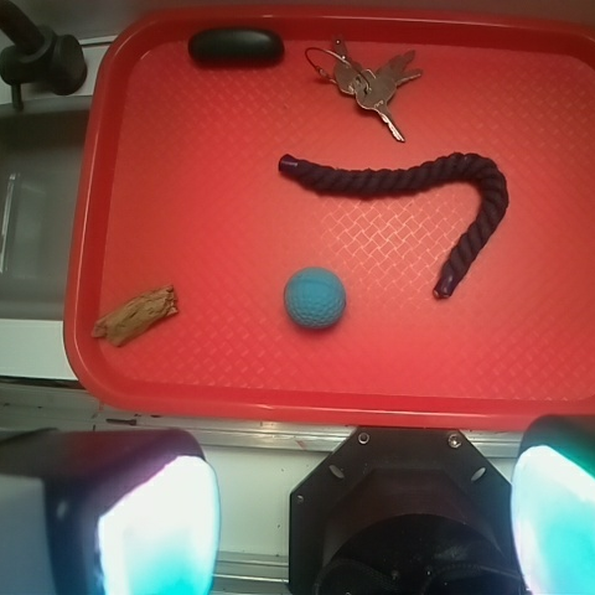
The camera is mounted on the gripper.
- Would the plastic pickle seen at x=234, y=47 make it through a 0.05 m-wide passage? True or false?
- True
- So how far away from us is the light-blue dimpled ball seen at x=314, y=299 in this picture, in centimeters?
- 27.7 cm
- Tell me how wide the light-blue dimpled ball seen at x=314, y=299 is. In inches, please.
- 1.7 in
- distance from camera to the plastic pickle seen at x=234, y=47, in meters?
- 0.308 m
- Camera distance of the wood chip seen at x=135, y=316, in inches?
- 11.6 in
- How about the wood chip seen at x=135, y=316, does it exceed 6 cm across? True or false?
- False
